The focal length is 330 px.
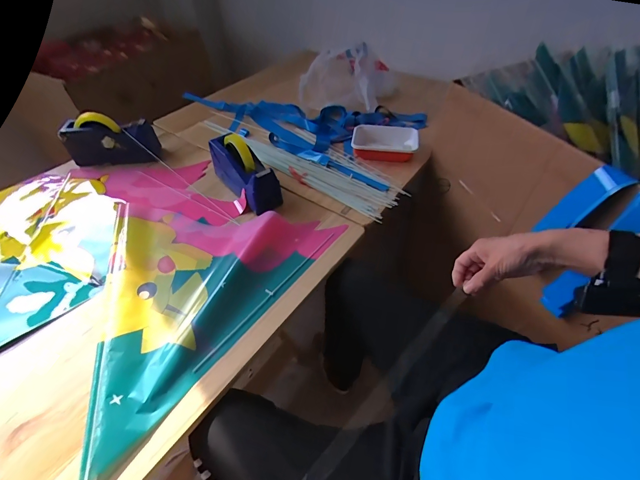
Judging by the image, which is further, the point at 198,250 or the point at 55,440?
the point at 198,250

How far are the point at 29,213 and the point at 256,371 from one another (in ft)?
2.272

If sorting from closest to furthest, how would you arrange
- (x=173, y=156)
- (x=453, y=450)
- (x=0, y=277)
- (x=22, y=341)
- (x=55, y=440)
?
(x=453, y=450)
(x=55, y=440)
(x=22, y=341)
(x=0, y=277)
(x=173, y=156)

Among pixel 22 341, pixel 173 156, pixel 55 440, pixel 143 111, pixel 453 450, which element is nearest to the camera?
pixel 453 450

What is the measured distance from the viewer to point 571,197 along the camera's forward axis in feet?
1.806

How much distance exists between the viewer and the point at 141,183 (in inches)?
32.04

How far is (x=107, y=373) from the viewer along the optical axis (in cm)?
48.0

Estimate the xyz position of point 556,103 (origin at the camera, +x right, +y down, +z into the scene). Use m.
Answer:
(0.465, -0.270, 0.652)

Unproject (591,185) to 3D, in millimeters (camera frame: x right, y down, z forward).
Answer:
(430, -87, 524)

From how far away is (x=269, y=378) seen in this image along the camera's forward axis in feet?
3.209

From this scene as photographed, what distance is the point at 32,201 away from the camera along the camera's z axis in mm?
789

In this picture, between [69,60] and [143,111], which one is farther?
[143,111]

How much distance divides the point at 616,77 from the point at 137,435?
3.426 feet

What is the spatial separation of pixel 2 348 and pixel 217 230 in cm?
38.5

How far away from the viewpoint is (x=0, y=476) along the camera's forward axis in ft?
1.349

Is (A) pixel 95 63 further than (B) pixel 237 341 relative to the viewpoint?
Yes

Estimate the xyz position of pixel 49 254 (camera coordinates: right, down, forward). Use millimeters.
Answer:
(-538, 29, 661)

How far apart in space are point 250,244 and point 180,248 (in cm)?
16.3

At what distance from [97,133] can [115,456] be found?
746mm

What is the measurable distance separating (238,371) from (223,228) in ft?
1.000

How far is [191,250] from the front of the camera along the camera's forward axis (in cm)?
66.0

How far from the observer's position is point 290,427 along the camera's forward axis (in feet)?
1.566

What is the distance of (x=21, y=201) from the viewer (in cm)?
78.1
